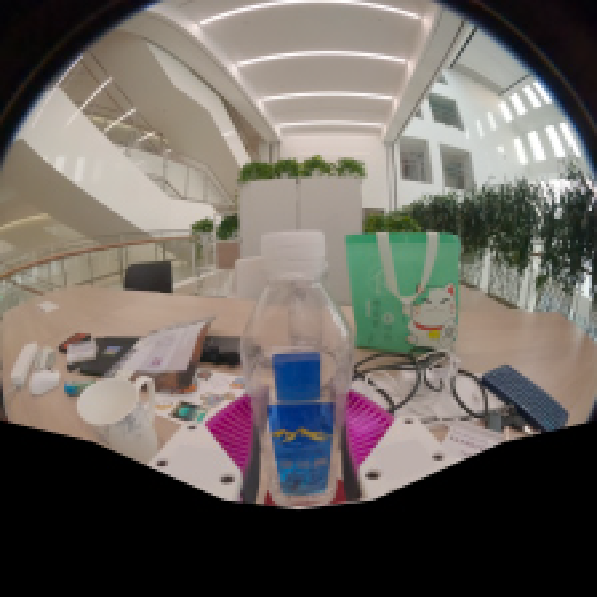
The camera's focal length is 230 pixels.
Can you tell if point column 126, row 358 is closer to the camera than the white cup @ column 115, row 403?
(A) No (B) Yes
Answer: (A) No
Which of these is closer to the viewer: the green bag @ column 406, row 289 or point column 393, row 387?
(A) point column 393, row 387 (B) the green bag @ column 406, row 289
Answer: (A) point column 393, row 387
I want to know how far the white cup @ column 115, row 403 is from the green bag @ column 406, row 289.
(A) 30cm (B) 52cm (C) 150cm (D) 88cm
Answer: (B) 52cm
